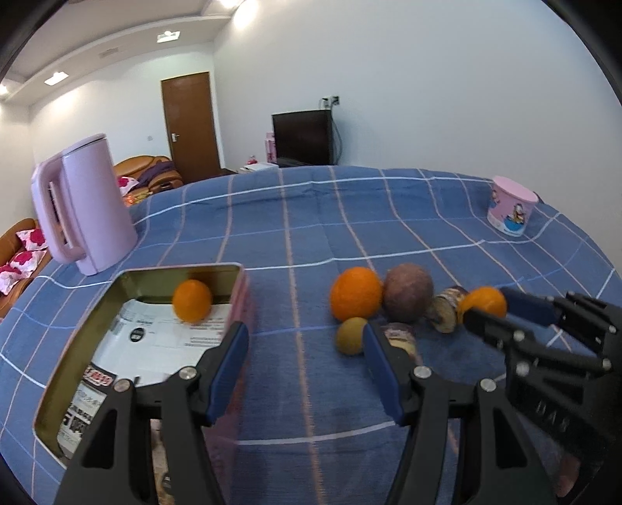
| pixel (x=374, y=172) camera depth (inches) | 15.0 |
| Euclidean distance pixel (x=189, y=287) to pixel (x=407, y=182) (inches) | 14.8 |
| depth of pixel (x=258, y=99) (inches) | 85.6 |
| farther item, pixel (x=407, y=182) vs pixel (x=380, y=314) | pixel (x=407, y=182) |
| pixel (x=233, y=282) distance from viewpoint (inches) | 8.0 |
